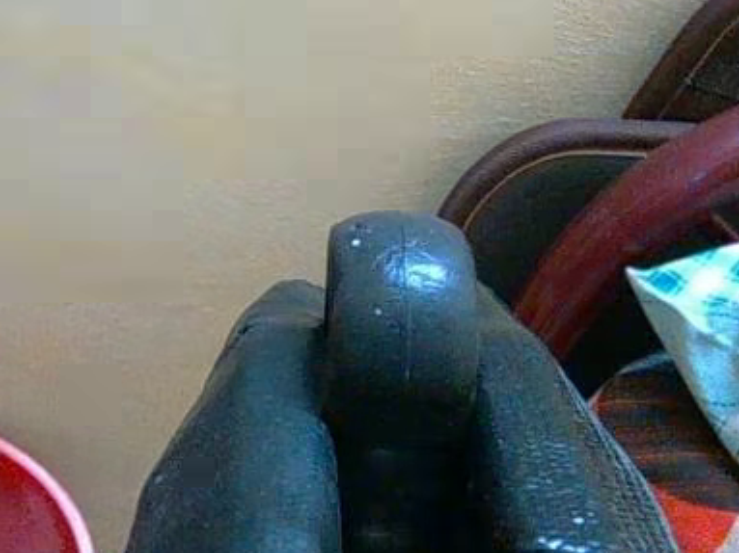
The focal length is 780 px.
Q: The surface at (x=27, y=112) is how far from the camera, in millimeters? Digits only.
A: 467
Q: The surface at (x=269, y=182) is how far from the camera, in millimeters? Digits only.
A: 531
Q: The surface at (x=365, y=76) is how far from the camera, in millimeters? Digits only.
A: 496
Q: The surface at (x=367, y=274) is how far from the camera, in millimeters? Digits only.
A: 69
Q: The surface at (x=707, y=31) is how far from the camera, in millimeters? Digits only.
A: 508
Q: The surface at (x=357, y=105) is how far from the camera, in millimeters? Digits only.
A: 508
